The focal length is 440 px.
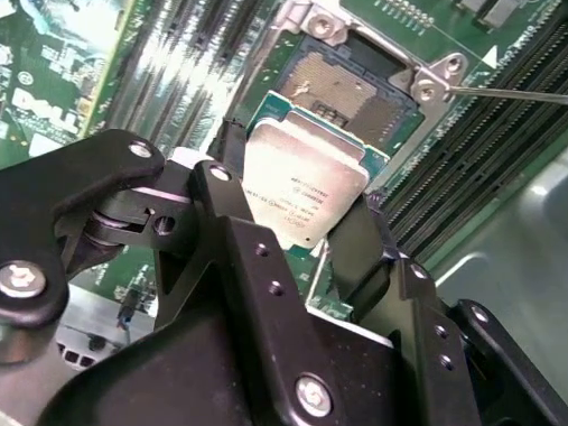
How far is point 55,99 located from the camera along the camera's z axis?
0.171 m

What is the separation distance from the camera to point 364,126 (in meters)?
0.176

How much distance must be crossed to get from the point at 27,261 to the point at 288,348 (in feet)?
0.131

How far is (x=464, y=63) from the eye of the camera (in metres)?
0.163

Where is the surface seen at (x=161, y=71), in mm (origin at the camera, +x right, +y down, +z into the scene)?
(-45, -53, 162)

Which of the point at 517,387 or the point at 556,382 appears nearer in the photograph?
the point at 517,387

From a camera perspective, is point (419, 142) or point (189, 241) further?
point (419, 142)

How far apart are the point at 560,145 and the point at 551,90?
0.090 ft

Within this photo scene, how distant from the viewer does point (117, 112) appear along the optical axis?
169mm

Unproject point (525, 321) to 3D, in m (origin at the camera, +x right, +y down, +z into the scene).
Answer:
(0.091, 0.041, 0.171)

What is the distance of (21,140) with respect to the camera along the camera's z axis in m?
0.181

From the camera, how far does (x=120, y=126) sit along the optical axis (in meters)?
0.173

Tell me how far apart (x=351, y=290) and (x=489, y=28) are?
10.5 centimetres

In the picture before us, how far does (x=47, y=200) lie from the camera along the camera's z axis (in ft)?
0.241

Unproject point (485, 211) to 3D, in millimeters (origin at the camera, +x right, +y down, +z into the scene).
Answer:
(90, -1, 202)

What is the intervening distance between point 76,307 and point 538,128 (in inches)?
10.05

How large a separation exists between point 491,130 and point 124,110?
0.471 ft

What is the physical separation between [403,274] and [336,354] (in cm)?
4.3

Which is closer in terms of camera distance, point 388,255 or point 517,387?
point 517,387

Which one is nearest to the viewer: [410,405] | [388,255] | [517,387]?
[410,405]

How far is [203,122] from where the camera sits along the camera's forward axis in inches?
6.89

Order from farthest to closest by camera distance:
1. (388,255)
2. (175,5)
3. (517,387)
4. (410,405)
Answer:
(175,5) > (388,255) > (517,387) > (410,405)

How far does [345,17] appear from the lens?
5.96 inches
